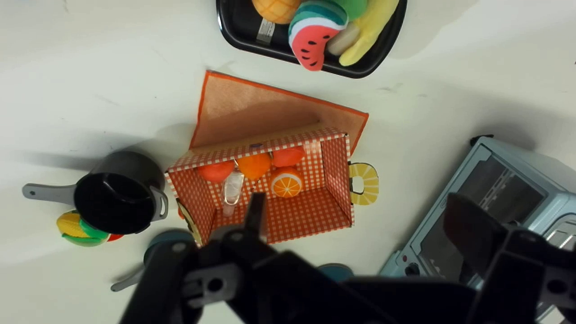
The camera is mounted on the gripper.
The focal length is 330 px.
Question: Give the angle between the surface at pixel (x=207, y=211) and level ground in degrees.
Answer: around 79 degrees

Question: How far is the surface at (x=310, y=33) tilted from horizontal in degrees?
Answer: around 40 degrees

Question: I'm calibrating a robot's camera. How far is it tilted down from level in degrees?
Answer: around 58 degrees

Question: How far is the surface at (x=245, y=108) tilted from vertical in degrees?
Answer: around 89 degrees

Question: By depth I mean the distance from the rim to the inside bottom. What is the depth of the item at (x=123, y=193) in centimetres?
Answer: around 7.5 centimeters

